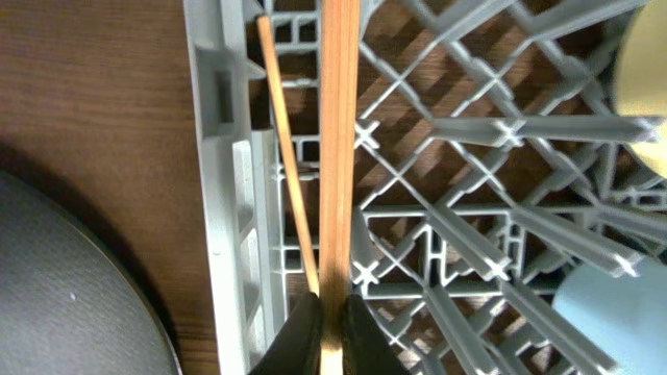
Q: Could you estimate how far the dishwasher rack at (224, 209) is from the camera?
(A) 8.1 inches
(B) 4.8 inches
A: (B) 4.8 inches
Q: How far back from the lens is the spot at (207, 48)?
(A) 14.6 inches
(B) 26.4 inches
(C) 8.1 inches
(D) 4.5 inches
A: (D) 4.5 inches
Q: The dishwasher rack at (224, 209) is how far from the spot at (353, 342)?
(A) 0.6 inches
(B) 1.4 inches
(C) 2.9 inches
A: (C) 2.9 inches
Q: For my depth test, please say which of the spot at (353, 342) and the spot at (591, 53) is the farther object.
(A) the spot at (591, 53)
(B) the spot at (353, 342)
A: (A) the spot at (591, 53)
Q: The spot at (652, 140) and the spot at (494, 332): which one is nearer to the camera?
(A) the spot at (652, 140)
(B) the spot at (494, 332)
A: (A) the spot at (652, 140)
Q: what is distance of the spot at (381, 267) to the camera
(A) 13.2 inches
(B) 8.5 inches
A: (B) 8.5 inches
